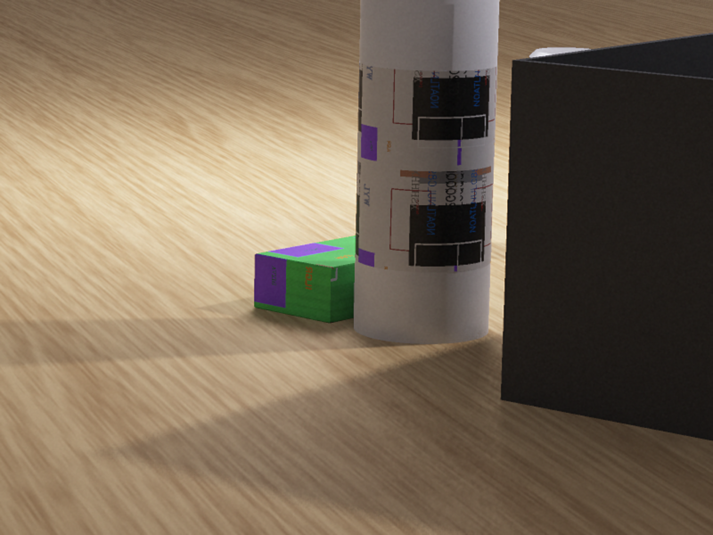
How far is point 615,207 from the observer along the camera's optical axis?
117.7cm

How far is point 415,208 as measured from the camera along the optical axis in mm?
1338

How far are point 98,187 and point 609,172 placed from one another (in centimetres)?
74.2

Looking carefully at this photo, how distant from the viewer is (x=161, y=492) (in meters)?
1.06

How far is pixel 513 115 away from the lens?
120.4cm

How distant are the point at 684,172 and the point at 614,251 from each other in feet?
0.18

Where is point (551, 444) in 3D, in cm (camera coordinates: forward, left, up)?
(115.1, -9.1, -8.2)

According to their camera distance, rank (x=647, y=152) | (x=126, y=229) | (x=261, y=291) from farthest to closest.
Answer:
(x=126, y=229) > (x=261, y=291) > (x=647, y=152)

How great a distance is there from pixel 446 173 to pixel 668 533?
1.202 feet

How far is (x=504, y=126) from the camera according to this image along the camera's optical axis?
223.6 cm

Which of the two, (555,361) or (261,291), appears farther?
(261,291)

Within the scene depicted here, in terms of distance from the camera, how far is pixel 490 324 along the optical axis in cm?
140.7

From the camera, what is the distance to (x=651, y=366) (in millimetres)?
1178

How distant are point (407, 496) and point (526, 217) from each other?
201 mm

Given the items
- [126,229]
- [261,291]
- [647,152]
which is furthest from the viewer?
[126,229]

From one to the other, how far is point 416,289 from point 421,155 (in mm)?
74

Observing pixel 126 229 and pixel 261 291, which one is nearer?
pixel 261 291

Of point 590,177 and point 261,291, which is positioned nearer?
point 590,177

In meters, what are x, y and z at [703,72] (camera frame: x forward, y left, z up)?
(1.349, -0.190, 0.106)

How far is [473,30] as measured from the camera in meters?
1.33

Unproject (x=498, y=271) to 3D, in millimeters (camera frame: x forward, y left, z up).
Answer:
(1561, -90, -3)

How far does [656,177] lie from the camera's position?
116.1 centimetres

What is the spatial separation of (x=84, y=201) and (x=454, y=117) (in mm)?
522
